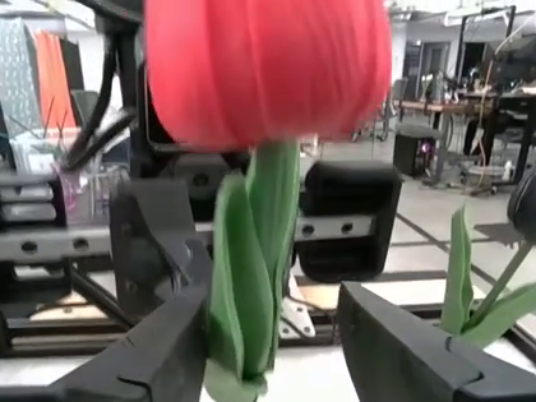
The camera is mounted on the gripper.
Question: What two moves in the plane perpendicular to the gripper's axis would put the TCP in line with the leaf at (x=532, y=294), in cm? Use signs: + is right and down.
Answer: (+13.9, +4.7)

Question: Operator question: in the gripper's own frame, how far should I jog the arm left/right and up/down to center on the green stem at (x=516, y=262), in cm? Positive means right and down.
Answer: (+13.1, +3.2)

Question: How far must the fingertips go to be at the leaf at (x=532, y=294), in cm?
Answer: 17.1

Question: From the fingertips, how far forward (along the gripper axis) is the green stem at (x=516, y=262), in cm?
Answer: 9.4

